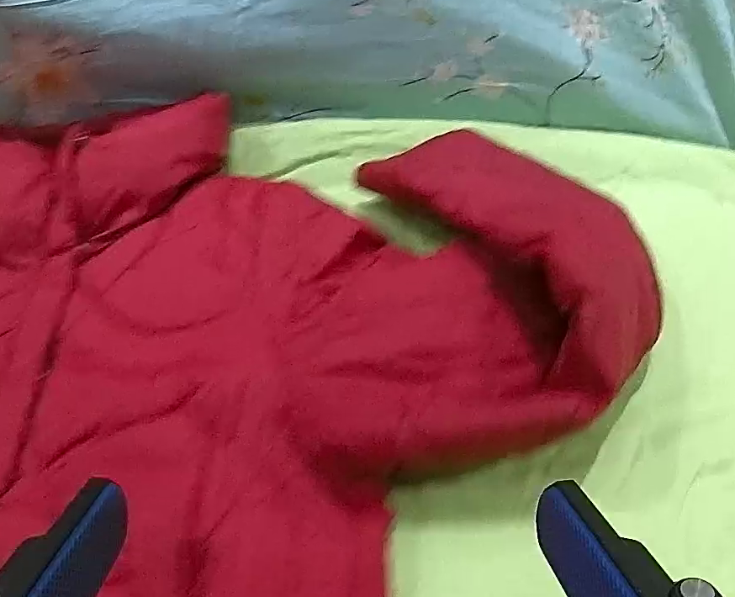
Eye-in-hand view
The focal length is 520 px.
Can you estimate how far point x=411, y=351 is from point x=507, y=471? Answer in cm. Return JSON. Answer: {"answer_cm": 8.1}
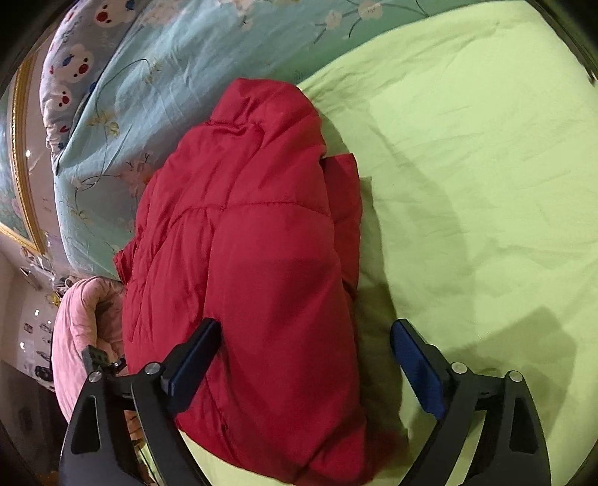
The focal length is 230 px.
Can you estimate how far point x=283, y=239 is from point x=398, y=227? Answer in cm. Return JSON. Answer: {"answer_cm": 7.3}
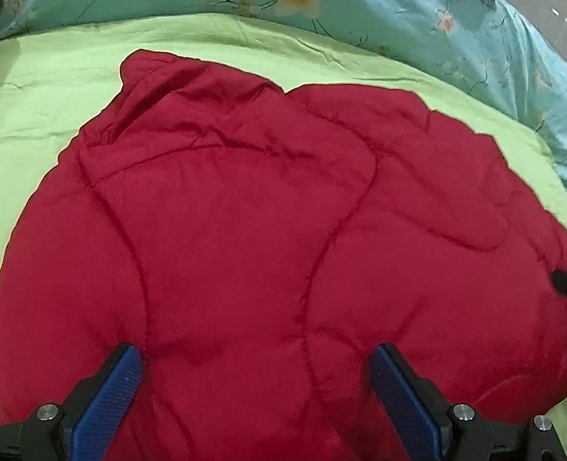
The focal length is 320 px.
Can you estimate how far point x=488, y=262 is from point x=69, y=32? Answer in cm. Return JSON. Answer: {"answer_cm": 60.4}
